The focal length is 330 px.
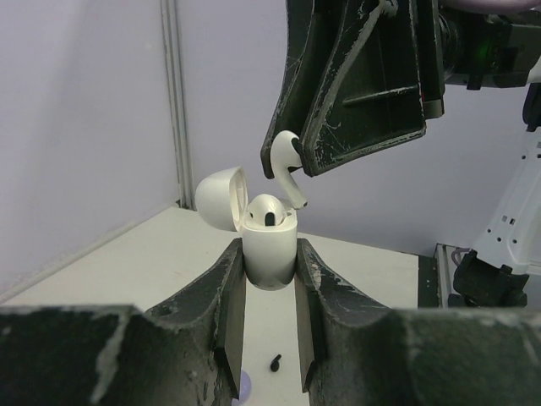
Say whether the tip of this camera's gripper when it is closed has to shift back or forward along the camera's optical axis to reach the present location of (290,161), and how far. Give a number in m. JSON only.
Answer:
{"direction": "back", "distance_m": 0.019}

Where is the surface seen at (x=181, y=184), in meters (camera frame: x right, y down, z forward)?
(-0.292, -0.054, 1.020)

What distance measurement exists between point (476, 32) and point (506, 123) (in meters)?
0.548

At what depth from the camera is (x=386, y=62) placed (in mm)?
161

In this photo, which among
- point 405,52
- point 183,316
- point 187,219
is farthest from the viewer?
point 187,219

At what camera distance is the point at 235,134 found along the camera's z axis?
2.991ft

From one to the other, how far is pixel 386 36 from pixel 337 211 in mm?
739

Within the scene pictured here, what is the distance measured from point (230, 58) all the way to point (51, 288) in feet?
2.141

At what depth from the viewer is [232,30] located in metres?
0.811

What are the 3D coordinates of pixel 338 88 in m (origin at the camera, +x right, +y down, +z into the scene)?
(0.026, -0.047, 0.134)

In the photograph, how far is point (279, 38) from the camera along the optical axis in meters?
0.777

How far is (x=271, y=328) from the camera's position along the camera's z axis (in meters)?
0.547

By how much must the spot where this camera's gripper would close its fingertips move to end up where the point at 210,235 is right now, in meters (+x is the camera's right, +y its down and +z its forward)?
(-0.163, 0.065, 0.686)

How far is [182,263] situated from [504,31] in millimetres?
660

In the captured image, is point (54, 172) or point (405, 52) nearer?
point (405, 52)

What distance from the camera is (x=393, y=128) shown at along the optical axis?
16.6cm

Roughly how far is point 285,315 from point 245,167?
0.478 m

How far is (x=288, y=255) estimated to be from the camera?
0.119 metres

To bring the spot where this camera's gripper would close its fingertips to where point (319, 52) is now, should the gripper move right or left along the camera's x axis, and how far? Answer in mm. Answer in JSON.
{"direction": "right", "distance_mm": 24}

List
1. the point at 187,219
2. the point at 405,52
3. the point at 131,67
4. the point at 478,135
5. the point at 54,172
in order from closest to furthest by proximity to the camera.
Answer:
1. the point at 405,52
2. the point at 54,172
3. the point at 478,135
4. the point at 131,67
5. the point at 187,219

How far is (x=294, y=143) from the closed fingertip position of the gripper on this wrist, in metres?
0.048

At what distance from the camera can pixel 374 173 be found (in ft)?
2.658

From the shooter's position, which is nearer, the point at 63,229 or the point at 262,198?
the point at 262,198

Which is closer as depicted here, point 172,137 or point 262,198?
point 262,198

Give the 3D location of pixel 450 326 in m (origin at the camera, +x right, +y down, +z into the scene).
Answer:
(0.018, 0.013, 0.033)

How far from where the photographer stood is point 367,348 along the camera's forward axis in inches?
1.76

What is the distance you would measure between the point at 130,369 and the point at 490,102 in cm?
81.3
